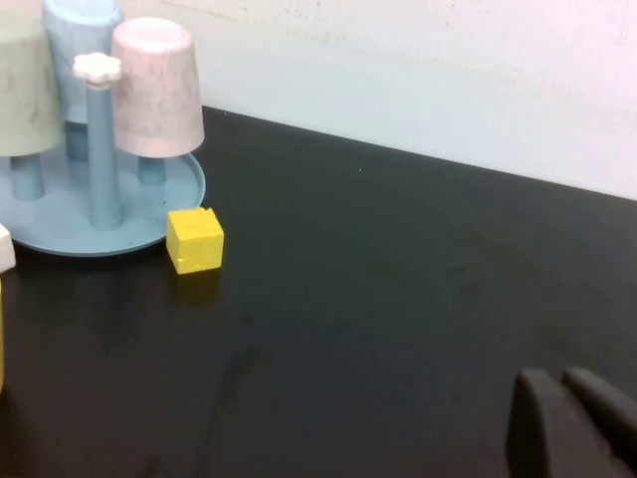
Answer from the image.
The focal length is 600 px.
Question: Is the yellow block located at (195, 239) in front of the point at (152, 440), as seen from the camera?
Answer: No

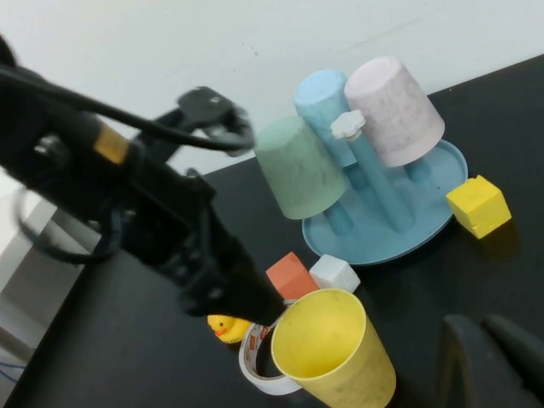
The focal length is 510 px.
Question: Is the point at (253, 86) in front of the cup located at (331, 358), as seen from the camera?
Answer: No

